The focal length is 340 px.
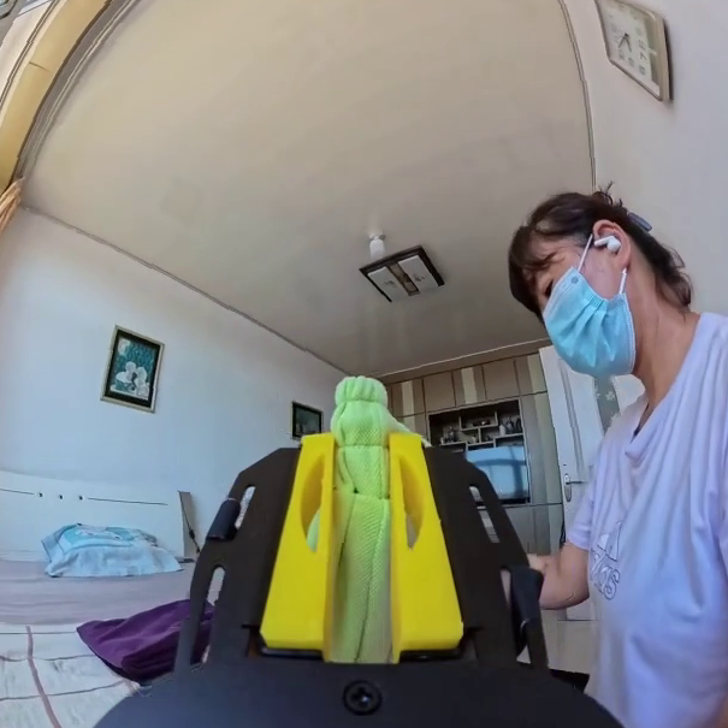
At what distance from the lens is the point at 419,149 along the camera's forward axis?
6.930ft

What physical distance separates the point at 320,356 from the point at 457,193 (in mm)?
3043

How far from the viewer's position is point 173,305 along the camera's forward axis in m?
3.048

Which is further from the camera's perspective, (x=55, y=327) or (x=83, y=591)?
(x=55, y=327)

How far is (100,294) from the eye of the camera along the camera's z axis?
94.25 inches

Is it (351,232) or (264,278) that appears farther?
(264,278)

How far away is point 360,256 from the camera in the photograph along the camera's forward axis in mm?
3120

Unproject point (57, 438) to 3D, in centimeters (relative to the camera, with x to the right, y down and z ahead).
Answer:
(-222.4, 40.8, 178.0)

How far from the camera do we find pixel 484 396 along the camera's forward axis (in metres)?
4.746

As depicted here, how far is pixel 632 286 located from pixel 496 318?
3.960 metres

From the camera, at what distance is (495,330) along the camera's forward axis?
14.088ft

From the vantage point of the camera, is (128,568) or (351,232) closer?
(128,568)

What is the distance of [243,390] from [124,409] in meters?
1.372

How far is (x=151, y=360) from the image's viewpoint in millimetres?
2677

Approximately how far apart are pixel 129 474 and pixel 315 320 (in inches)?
104.03

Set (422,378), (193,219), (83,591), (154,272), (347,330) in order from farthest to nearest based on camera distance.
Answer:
(422,378) → (347,330) → (154,272) → (193,219) → (83,591)

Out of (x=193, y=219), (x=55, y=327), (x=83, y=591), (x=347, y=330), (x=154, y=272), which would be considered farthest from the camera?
(x=347, y=330)

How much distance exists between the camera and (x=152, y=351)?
8.875ft

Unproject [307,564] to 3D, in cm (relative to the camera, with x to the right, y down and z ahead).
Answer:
(-1.3, 4.6, 6.8)

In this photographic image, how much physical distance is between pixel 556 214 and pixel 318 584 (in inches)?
19.62

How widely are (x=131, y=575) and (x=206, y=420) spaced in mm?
1737

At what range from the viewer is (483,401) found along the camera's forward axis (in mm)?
4735

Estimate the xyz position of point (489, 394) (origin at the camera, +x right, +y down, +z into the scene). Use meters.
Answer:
(1.819, 0.385, 4.722)
